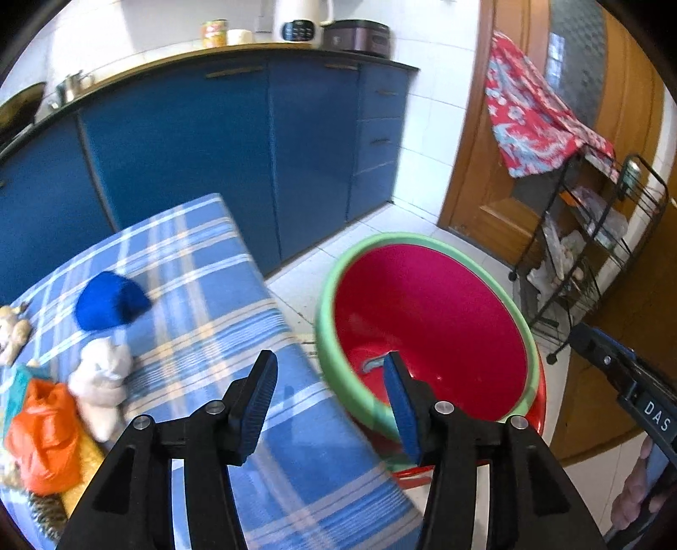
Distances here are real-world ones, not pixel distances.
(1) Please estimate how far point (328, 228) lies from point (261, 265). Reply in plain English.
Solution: It comes to 346 millimeters.
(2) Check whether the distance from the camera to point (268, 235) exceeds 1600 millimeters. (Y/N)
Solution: N
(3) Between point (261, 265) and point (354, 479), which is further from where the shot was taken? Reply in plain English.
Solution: It would be point (261, 265).
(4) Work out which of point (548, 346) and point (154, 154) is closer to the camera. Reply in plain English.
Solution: Point (154, 154), I think.
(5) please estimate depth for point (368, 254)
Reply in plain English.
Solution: The camera is 290 millimeters from point (368, 254).
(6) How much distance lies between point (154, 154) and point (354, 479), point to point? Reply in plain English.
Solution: About 641 millimeters, straight-line.
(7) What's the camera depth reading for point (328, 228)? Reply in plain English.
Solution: The camera is 1093 millimeters from point (328, 228).
